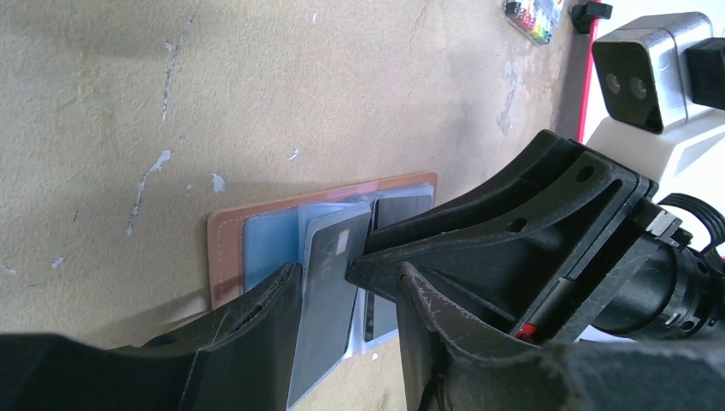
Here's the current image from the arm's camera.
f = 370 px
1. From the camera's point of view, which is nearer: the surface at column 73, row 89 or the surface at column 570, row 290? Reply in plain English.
The surface at column 73, row 89, I think.
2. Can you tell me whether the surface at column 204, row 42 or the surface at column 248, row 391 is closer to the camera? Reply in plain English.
Pretty sure it's the surface at column 248, row 391.
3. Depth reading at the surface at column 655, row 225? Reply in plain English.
137 mm.
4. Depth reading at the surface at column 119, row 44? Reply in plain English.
Its depth is about 107 mm.
